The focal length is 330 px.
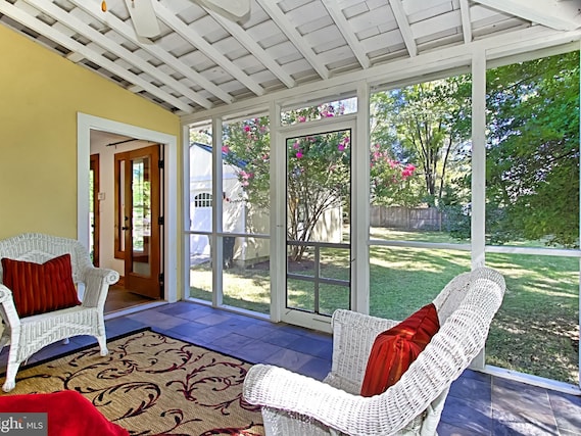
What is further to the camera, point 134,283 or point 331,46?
point 134,283

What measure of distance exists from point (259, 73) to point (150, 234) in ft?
8.89

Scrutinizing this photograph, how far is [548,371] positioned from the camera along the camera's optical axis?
2383 millimetres

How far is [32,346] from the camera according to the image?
242 centimetres

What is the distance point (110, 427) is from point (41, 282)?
2142 millimetres

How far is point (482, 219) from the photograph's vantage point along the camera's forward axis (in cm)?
252

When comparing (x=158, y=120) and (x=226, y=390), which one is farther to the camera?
(x=158, y=120)

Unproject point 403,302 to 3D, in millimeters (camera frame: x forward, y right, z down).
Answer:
(2984, 1040, 774)

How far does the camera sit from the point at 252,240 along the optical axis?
160 inches

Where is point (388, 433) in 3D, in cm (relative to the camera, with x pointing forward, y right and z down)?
(94, 28, 62)

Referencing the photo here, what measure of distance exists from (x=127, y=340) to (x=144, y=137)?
241 centimetres

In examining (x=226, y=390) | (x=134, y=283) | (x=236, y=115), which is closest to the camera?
(x=226, y=390)

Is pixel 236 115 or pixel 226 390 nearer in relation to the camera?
pixel 226 390

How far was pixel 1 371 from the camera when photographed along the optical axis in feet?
8.54

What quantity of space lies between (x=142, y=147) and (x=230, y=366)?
3.47m

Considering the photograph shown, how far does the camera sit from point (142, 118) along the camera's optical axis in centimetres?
417

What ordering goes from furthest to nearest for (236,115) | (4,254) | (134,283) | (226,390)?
(134,283) > (236,115) > (4,254) > (226,390)

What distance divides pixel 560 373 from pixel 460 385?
760 millimetres

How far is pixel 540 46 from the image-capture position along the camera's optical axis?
2.33 m

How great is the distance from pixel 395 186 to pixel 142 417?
2567 mm

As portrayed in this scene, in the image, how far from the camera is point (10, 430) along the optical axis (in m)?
1.03

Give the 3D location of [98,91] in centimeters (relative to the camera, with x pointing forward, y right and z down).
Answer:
(377, -212, -141)

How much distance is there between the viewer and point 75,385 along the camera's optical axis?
2357 mm
